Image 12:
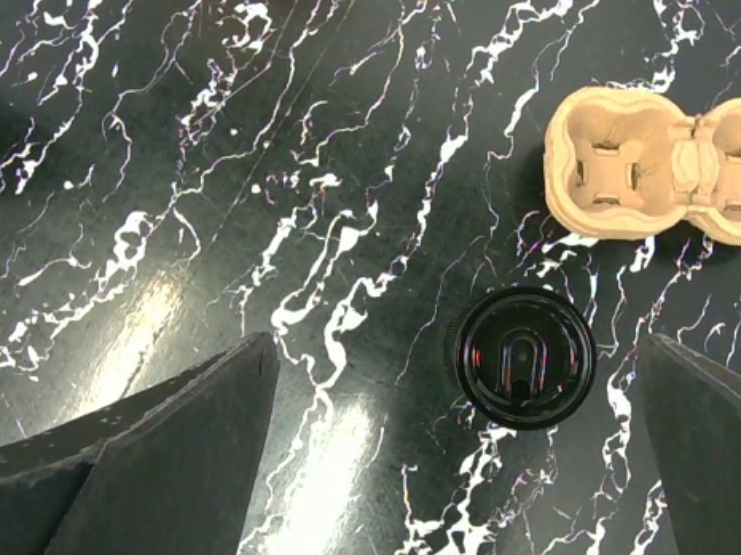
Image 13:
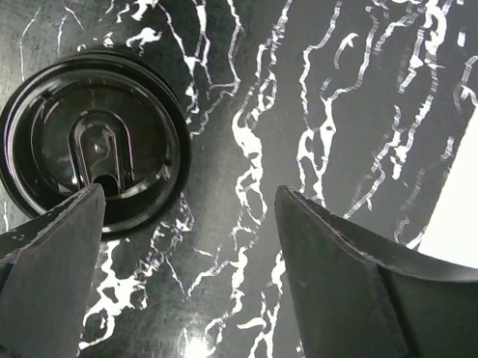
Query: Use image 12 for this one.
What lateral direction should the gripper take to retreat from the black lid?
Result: left
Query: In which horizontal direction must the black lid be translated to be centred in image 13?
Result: right
